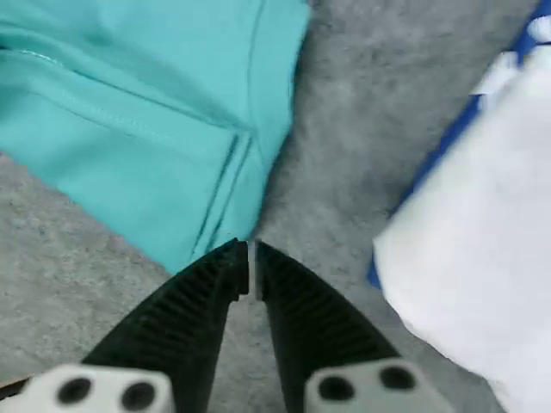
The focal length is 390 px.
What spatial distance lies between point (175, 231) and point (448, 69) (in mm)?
150

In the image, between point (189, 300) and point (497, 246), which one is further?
point (497, 246)

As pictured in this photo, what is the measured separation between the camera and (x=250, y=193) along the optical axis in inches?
7.23

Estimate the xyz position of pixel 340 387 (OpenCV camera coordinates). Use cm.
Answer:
(1.4, 3.6, 7.7)

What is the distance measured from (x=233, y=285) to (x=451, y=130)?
0.427ft

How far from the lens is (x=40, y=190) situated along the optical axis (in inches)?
7.70

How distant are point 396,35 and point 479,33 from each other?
0.039 meters

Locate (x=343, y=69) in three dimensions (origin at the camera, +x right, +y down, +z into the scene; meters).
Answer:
(0.034, -0.061, 0.182)

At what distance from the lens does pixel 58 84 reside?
0.566 feet

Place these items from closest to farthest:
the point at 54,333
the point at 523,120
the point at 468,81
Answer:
the point at 523,120 < the point at 468,81 < the point at 54,333

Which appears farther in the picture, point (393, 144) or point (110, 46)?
point (393, 144)

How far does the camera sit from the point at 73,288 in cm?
21.5

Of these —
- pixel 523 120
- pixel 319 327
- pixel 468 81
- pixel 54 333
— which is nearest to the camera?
pixel 319 327

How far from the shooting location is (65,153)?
0.177 metres

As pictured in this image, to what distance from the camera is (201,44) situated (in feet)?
0.561

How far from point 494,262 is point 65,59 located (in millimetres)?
205

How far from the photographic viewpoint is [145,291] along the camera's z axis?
21.7cm

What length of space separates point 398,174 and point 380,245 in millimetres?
47

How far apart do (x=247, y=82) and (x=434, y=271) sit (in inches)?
4.54

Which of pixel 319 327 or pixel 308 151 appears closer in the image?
pixel 319 327

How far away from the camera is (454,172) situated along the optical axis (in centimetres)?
16.5

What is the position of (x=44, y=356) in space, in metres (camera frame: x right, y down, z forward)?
(-0.133, 0.091, 0.230)

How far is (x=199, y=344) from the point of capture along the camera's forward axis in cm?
9.0
